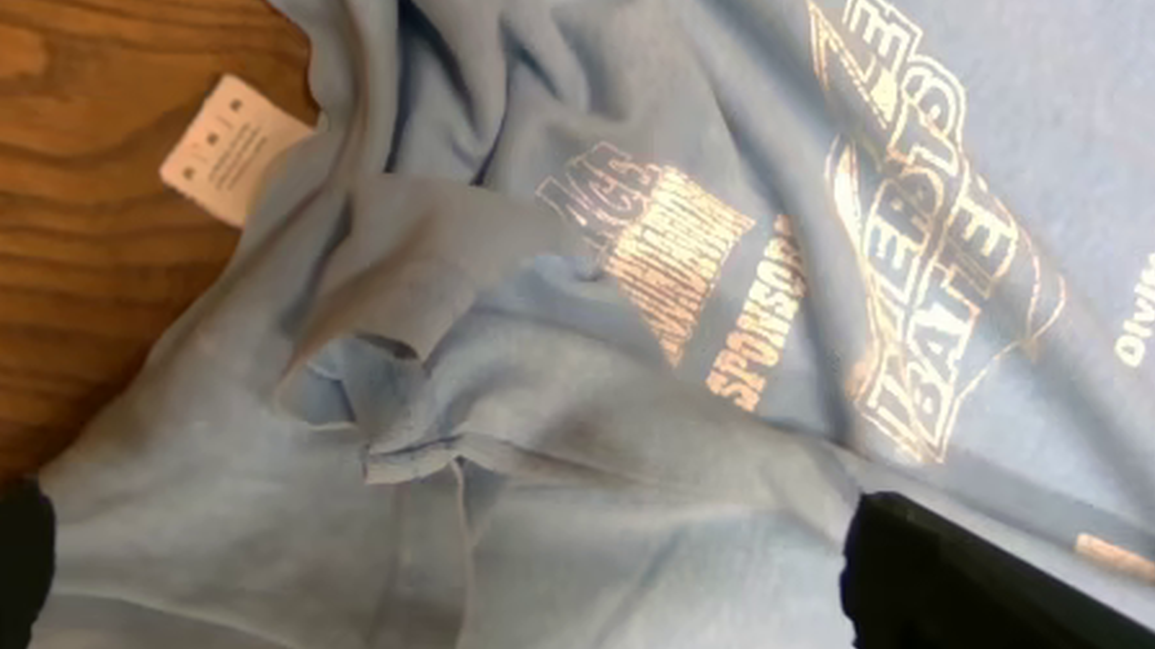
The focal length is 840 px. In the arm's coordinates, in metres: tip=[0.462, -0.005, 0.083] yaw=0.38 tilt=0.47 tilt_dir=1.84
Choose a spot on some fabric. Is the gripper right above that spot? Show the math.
Fabric: pixel (758, 226)
Where the gripper would land: (428, 404)
Offset right in the picture ≈ 0.073 m
Offset up in the picture ≈ 0.037 m
Picture right, in the arm's axes = (cos(yaw), sin(yaw)) = (cos(0.38), sin(0.38)) = (0.929, 0.371)
Picture up, in the arm's axes = (-sin(yaw), cos(yaw)) = (-0.371, 0.929)
Move = offset right × picture right + offset up × picture up = 0.073 × (0.929, 0.371) + 0.037 × (-0.371, 0.929) = (0.054, 0.061) m
New position = tip + move = (0.462, -0.005) + (0.054, 0.061) = (0.516, 0.056) m
Distance to move = √(0.054² + 0.061²) = 0.081 m
Lined up (within 0.02 m)? 0.081 ≥ 0.02, so no
